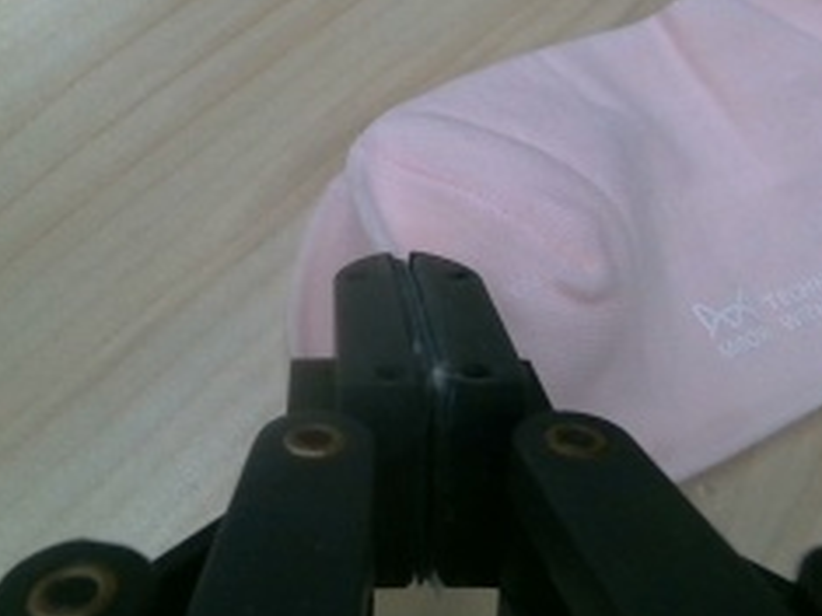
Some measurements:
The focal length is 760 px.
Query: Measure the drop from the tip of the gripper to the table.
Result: Roughly 0.9 inches.
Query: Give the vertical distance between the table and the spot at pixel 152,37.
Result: Roughly 0.0 inches.
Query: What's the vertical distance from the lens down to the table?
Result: Roughly 5.1 inches.
